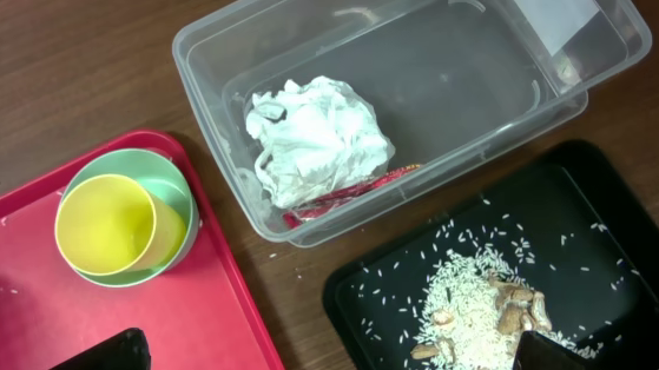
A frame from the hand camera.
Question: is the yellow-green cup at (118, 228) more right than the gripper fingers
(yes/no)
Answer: No

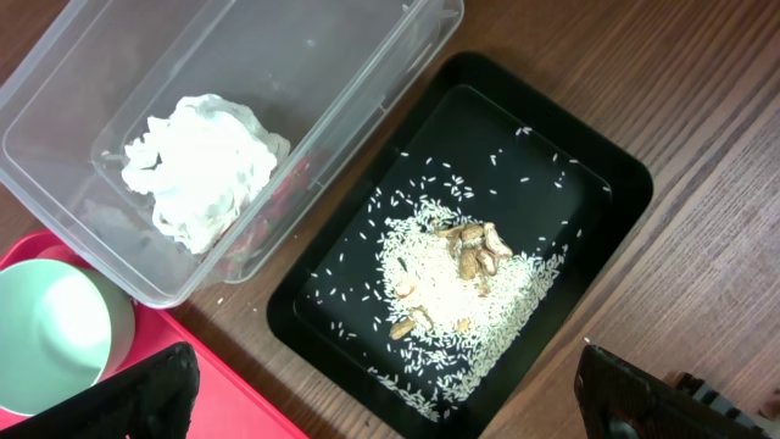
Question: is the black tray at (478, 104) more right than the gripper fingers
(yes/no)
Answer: Yes

